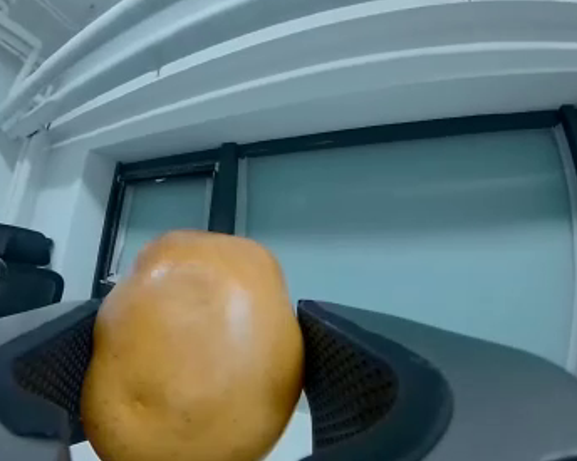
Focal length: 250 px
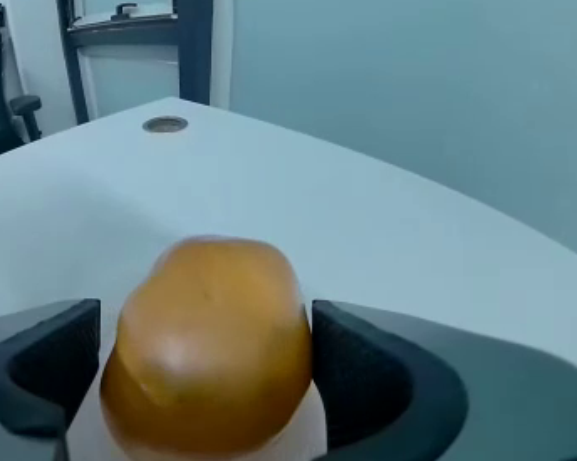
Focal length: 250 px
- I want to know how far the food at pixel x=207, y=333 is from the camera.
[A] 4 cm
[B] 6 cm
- B
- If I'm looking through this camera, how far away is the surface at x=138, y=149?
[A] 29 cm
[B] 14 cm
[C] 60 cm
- A
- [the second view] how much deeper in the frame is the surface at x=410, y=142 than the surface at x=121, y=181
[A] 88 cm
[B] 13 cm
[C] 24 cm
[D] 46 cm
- D
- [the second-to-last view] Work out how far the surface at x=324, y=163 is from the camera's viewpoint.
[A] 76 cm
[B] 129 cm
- B
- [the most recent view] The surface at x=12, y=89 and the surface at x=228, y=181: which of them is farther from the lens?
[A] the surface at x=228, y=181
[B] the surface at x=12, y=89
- B
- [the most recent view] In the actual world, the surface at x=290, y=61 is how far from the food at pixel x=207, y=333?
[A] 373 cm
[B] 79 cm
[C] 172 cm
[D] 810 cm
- B
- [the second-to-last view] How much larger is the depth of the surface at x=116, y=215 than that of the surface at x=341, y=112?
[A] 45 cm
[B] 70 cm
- A
